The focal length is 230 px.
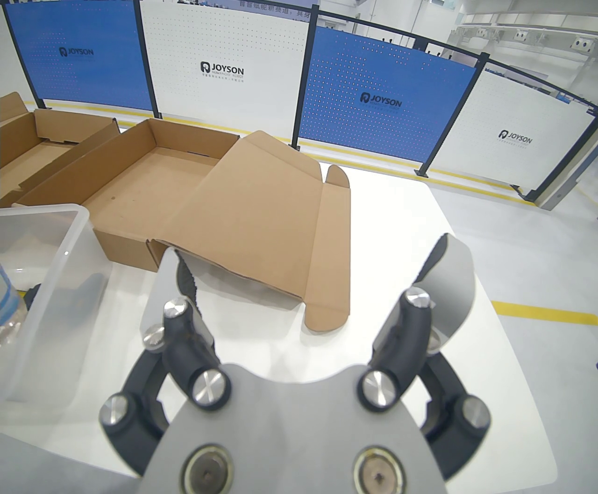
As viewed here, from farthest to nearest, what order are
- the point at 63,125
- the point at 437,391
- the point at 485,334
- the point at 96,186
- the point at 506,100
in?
the point at 506,100
the point at 63,125
the point at 96,186
the point at 485,334
the point at 437,391

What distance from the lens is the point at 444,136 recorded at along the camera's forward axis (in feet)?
7.156

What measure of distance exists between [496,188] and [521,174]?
27.1 centimetres

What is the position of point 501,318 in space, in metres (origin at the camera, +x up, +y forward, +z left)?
(-0.481, 1.267, -1.217)

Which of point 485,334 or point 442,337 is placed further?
point 485,334

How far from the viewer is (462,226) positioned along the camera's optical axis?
1836mm

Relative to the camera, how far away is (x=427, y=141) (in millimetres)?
2257

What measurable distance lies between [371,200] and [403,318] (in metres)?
0.460

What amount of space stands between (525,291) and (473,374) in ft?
5.853

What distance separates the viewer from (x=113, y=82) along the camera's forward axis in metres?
2.113

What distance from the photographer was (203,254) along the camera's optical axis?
275mm

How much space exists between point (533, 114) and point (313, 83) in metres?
2.081

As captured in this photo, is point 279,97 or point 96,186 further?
point 279,97

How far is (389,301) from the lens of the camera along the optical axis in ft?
1.095

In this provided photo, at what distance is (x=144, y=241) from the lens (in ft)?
0.855

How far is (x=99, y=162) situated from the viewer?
1.260 feet

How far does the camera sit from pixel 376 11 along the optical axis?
83.81 inches

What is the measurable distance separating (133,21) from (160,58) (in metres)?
0.345

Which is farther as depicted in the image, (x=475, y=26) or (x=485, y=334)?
(x=475, y=26)

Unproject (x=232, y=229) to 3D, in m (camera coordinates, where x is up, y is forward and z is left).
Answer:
(0.011, 0.319, 0.092)

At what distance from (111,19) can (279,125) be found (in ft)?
5.681

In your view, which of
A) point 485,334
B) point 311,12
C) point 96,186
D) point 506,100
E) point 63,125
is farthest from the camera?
point 506,100

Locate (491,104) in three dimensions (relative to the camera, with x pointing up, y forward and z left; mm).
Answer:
(1216, 1912, -1772)
